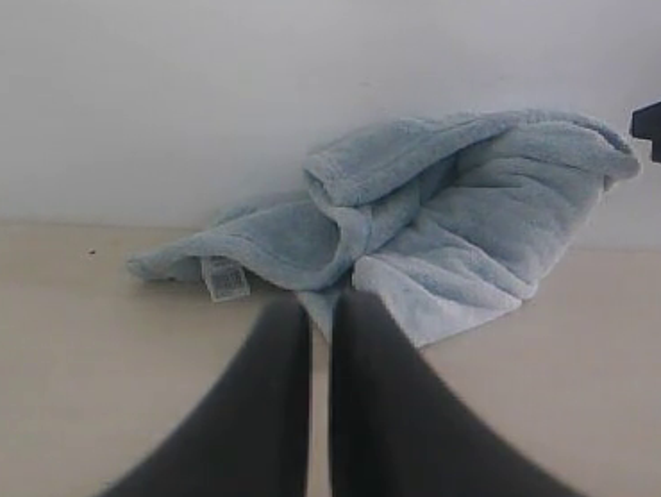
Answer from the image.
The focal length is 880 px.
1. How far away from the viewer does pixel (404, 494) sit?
Approximately 7.1 centimeters.
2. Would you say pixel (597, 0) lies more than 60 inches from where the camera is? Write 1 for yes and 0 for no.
0
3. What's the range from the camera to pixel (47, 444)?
Approximately 44.8 centimeters.
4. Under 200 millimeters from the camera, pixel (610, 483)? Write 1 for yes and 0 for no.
0
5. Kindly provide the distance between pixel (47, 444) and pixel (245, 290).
19.6 centimeters
